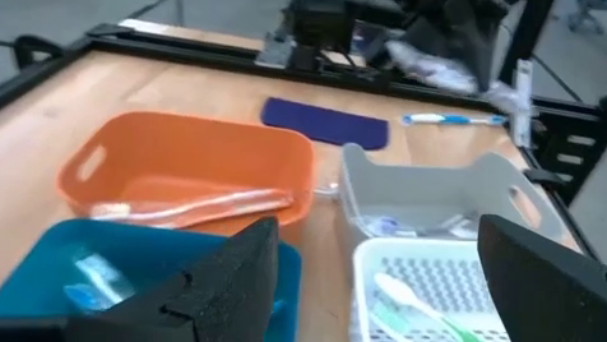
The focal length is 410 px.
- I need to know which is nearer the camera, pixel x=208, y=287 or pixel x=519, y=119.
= pixel x=208, y=287
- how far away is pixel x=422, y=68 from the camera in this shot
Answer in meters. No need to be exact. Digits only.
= 0.35
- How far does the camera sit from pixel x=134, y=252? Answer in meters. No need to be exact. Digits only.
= 0.33
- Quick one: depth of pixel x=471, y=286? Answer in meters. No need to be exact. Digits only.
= 0.32
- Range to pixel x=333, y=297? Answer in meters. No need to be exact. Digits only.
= 0.37
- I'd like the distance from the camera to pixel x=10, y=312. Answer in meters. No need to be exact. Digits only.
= 0.28
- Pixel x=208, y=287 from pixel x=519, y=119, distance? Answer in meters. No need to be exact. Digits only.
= 0.69
